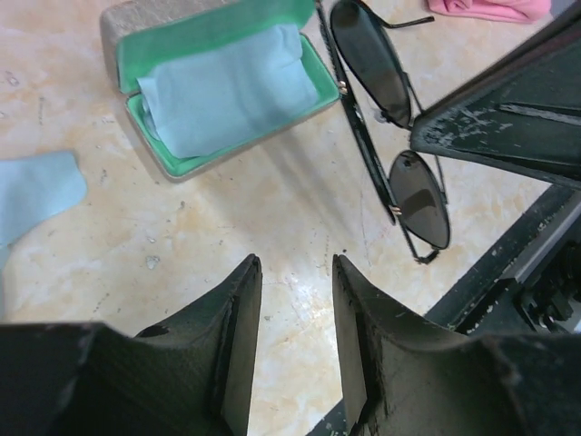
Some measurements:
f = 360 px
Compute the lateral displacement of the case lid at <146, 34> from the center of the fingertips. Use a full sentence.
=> The lateral move that lines the hand up with the case lid at <146, 34> is 0.080 m left.
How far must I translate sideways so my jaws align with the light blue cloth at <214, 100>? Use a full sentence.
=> In the left-right direction, the light blue cloth at <214, 100> is displaced from the claw by 0.062 m left.
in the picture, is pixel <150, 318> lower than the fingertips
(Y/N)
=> Y.
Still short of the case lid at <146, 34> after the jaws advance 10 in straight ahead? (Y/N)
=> N
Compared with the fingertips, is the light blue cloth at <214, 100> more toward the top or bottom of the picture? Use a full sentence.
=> The light blue cloth at <214, 100> is nearer the top of the picture than the fingertips.
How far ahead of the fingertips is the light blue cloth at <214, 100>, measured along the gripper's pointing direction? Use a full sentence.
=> Depth-wise, along the approach, the light blue cloth at <214, 100> lies in front of the fingers by 0.155 m.
